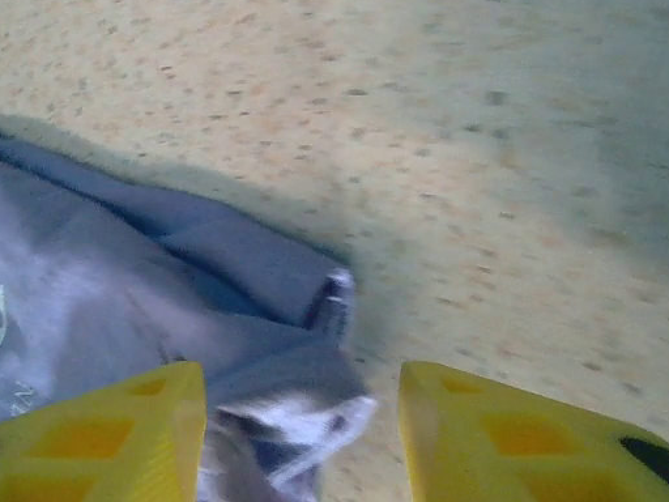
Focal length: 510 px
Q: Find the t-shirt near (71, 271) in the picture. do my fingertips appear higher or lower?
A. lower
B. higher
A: A.
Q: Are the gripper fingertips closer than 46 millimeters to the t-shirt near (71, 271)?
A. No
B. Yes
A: A.
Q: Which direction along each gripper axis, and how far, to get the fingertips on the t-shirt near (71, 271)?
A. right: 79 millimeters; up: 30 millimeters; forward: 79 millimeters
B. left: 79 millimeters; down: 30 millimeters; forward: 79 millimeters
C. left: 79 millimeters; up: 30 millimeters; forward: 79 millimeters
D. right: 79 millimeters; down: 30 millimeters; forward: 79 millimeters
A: B.
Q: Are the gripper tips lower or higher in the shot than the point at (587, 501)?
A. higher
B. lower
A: A.
